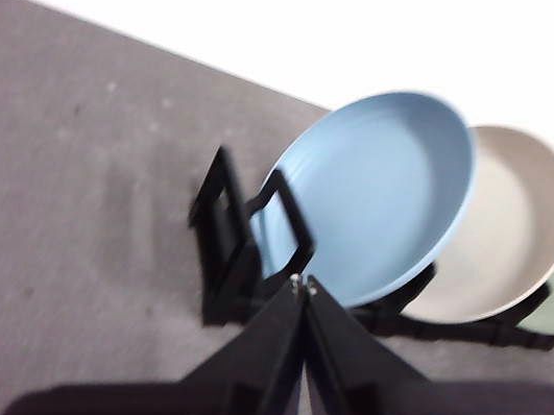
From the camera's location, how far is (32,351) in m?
0.27

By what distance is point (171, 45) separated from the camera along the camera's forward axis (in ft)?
2.47

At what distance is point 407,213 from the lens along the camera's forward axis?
0.36 m

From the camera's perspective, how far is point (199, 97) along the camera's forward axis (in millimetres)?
655

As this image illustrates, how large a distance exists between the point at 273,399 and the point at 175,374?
23.2cm

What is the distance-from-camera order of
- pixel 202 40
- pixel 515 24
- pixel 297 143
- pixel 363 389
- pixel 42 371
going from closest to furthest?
pixel 363 389, pixel 42 371, pixel 297 143, pixel 202 40, pixel 515 24

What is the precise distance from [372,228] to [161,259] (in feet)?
0.55

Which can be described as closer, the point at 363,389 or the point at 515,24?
the point at 363,389

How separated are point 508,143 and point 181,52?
0.53 metres

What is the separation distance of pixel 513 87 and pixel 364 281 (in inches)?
29.98

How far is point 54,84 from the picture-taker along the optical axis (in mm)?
514

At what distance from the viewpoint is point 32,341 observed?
277mm

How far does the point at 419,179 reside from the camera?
0.37 meters

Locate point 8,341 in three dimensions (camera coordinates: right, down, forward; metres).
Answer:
(-0.147, 0.073, 0.271)

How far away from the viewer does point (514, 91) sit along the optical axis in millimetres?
931

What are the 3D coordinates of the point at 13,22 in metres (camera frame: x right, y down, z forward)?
(-0.321, -0.226, 0.592)

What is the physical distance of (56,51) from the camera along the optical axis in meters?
0.58

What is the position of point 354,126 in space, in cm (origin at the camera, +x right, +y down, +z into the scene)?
(7.3, -7.6, 44.0)

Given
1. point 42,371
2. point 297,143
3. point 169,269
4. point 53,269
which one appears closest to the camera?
point 42,371

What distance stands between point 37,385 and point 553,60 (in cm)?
100.4

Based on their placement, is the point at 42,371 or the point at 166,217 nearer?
the point at 42,371

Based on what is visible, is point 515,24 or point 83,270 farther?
point 515,24

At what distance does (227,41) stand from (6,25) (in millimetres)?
312
